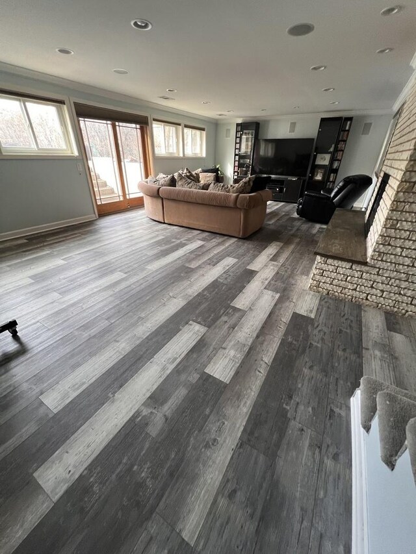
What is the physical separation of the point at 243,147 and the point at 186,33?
5866 millimetres

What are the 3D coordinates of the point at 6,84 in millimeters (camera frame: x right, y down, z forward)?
(-2838, -2706, 3162)

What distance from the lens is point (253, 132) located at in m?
7.22

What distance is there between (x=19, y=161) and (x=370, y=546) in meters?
5.19

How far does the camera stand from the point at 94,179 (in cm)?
479

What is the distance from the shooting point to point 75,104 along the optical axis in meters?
3.99

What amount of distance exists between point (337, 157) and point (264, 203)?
4.06 meters

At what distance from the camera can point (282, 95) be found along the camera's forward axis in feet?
14.6

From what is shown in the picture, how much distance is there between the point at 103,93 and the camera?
170 inches

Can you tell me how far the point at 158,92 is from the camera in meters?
4.39

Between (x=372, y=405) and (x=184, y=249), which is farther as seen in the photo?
(x=184, y=249)

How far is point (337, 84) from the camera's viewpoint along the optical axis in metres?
3.65

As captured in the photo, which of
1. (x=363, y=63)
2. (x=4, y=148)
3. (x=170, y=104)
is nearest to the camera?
(x=363, y=63)

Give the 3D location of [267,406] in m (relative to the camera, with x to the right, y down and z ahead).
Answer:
(0.33, 0.72, 1.25)

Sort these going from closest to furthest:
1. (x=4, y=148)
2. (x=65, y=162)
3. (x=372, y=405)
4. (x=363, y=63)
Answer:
1. (x=372, y=405)
2. (x=363, y=63)
3. (x=4, y=148)
4. (x=65, y=162)

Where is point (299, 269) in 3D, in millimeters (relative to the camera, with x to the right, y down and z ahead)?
(1134, -89, 2791)

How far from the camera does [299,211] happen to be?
489 centimetres

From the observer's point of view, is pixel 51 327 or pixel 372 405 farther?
pixel 51 327

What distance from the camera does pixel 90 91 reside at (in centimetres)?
409

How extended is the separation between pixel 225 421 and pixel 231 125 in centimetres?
912

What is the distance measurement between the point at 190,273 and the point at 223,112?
5926mm

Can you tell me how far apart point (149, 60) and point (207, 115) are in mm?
4888

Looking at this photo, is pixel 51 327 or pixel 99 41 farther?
pixel 99 41
